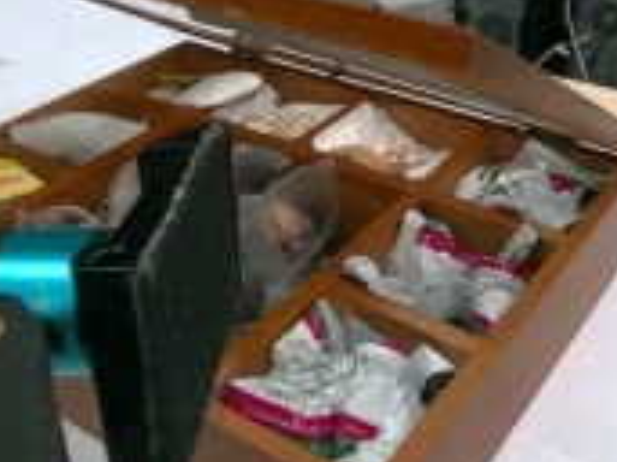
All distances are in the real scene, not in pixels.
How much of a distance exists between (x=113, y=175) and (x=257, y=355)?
0.439 ft

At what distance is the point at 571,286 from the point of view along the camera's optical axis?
0.272 meters

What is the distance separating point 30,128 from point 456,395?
0.243m

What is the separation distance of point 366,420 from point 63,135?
209 mm

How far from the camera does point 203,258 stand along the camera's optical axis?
9.9 centimetres

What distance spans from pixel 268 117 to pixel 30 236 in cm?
28.8

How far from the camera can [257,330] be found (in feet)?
0.798

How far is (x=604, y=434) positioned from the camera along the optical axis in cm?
26.0

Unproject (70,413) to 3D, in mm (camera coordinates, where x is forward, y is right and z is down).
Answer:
(281, -82, 63)

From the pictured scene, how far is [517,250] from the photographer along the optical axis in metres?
0.266

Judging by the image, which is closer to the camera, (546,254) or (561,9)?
(546,254)

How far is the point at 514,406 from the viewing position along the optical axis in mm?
258

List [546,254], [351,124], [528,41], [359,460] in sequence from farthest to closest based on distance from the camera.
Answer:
1. [528,41]
2. [351,124]
3. [546,254]
4. [359,460]

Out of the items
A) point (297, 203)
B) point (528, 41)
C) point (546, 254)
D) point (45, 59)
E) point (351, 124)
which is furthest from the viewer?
point (528, 41)

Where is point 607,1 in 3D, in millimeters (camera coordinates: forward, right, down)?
(1605, 637, -487)

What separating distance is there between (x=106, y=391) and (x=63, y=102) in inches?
12.94

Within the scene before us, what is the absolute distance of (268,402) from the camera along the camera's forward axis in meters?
0.222

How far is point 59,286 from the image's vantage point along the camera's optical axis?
3.37 inches

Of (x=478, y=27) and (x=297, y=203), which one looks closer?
(x=297, y=203)

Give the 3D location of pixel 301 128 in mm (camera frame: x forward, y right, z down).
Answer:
(362, -2, -47)

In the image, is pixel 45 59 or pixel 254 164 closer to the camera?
pixel 254 164

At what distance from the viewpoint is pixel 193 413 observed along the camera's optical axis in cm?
9.4
